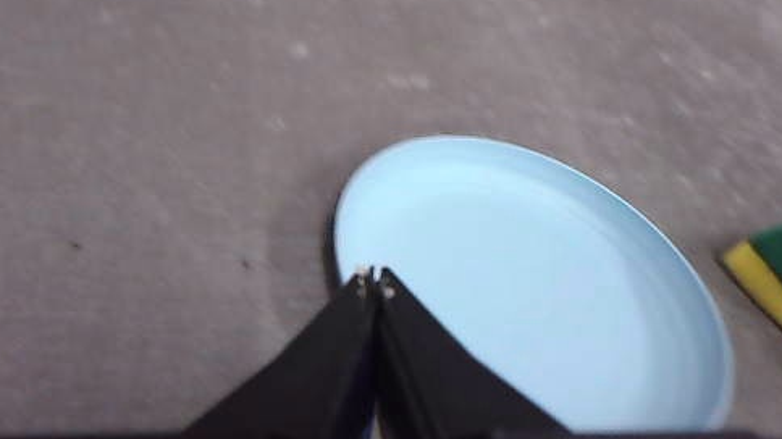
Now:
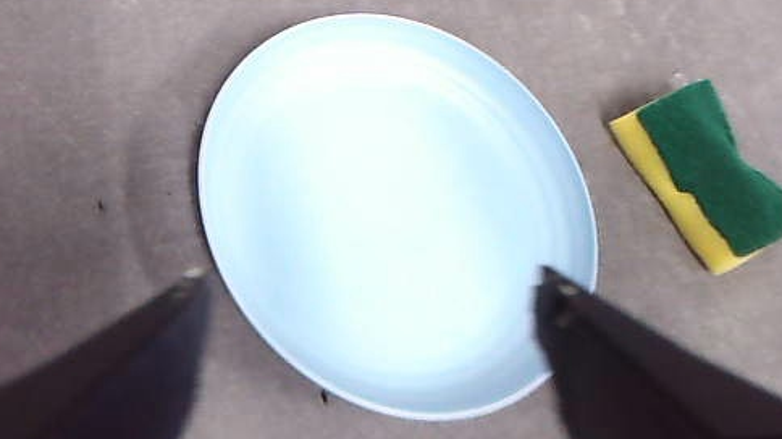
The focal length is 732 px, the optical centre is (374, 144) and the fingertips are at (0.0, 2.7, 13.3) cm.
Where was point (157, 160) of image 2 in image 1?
[295, 236]
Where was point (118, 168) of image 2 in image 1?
[262, 238]
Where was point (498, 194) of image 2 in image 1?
[619, 302]
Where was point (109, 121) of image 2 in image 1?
[256, 204]
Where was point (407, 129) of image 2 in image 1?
[527, 238]
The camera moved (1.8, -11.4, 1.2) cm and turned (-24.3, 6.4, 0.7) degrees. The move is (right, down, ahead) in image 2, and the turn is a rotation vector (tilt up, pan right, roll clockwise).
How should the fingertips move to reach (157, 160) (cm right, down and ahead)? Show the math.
Same point in image 1: (295, 236)
Lens distortion: small
Without the rotation = (295, 236) rotated by (24.3, -6.4, -0.7) degrees = (204, -82)
Parallax in y = -82 - 160 = -242 px
Pixels from centre = -82 - 144 = -226 px
Depth = (focal length · move down - pixels from centre · move ahead) / parallax = (732 · (-11.4) - (-226) · 1.2) / (-242) = (-8344.8 - (-271.2)) / (-242) = -8073.6 / (-242) = 33.4 cm
Right of the camera = (x - centre x) · depth / focal length = (157 - 374) · 33.4 / 732 = -9.9 cm
Down from the camera = (y - centre y) · depth / focal length = (160 - 144) · 33.4 / 732 = 0.7 cm
Offset = (right, down, depth) - fingertips = (-9.9, 0.7, 33.4) - (0.0, 2.7, 13.3) = (-9.9, -2.0, 20.1) cm
Between the fingers? no
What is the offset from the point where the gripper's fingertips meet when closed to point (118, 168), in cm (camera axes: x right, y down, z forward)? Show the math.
Same point in image 1: (262, 238)
Lens distortion: small
Without the rotation = (262, 238) rotated by (24.3, -6.4, -0.7) degrees = (169, -79)
Parallax in y = -79 - 168 = -247 px
Pixels from centre = -79 - 144 = -223 px
Depth = (focal length · move down - pixels from centre · move ahead) / parallax = (732 · (-11.4) - (-223) · 1.2) / (-247) = (-8344.8 - (-267.6)) / (-247) = -8077.2 / (-247) = 32.7 cm
Right of the camera = (x - centre x) · depth / focal length = (118 - 374) · 32.7 / 732 = -11.4 cm
Down from the camera = (y - centre y) · depth / focal length = (168 - 144) · 32.7 / 732 = 1.1 cm
Offset = (right, down, depth) - fingertips = (-11.4, 1.1, 32.7) - (0.0, 2.7, 13.3) = (-11.4, -1.6, 19.4) cm
Between the fingers? no
